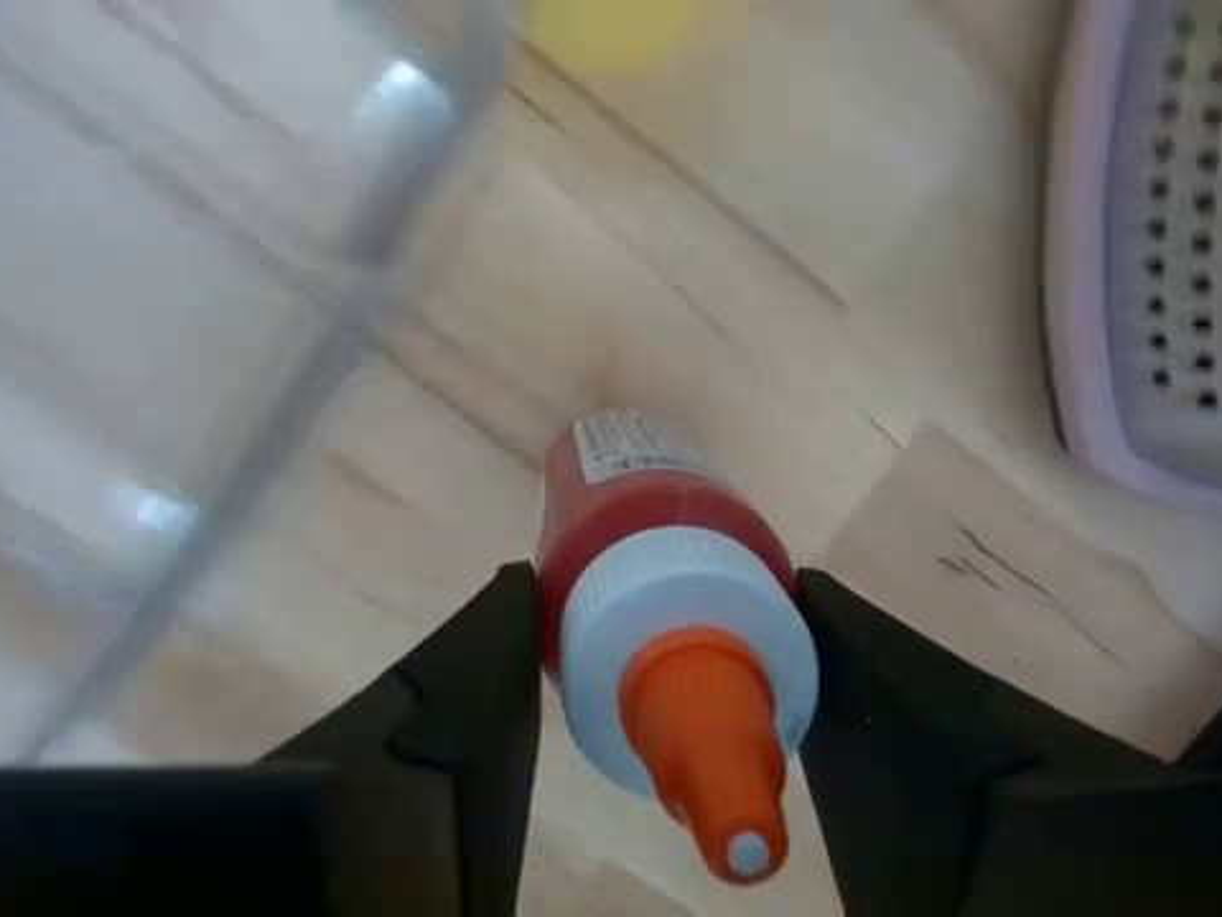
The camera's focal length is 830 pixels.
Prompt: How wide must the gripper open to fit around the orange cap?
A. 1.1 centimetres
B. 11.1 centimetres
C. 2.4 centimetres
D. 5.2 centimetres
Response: A

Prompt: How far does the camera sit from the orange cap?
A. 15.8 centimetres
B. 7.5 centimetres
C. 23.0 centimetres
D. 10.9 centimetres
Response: B

